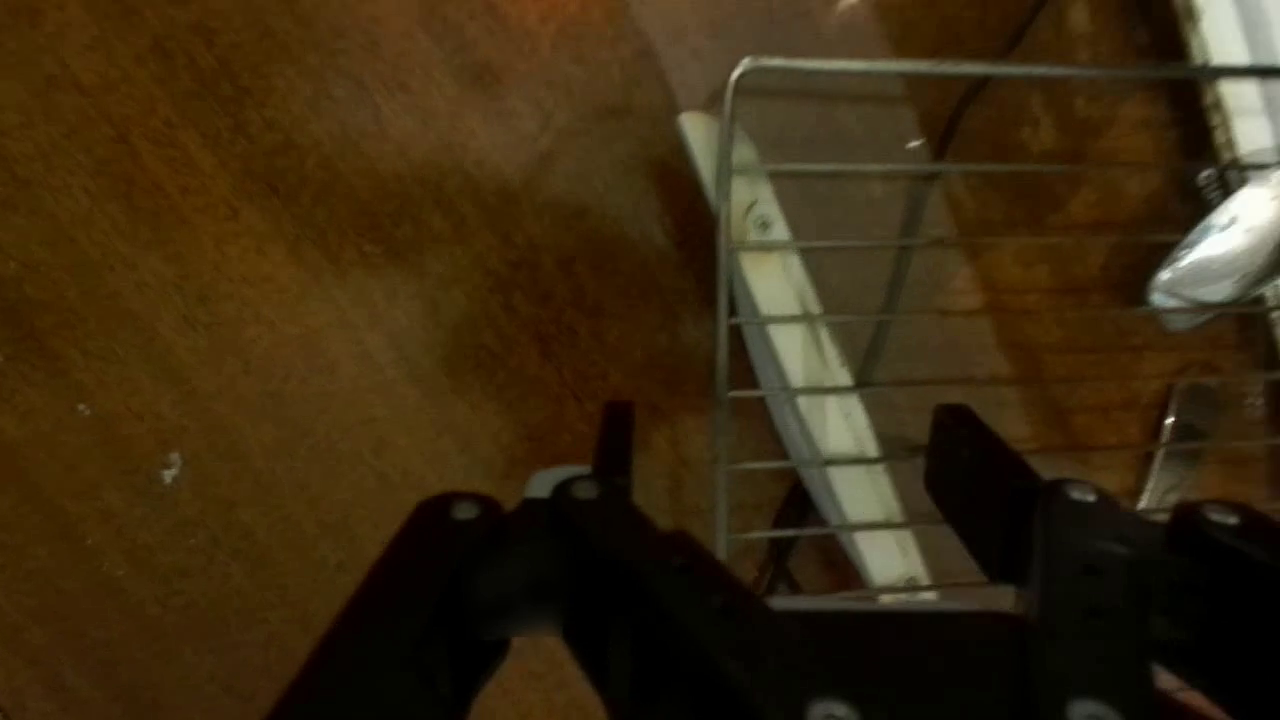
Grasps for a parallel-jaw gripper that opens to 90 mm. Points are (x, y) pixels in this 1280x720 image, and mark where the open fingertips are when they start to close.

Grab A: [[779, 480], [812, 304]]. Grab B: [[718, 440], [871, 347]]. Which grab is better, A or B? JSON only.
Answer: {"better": "B", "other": "slips"}

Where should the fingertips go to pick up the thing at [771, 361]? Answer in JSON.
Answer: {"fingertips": [[738, 434], [856, 359]]}

